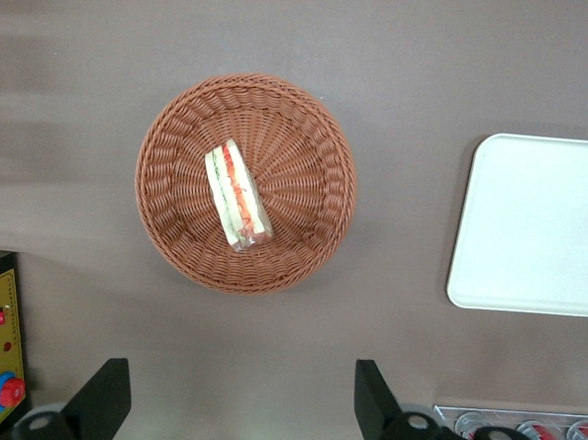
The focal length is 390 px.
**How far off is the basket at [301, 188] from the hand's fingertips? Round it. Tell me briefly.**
Something like 16 in.

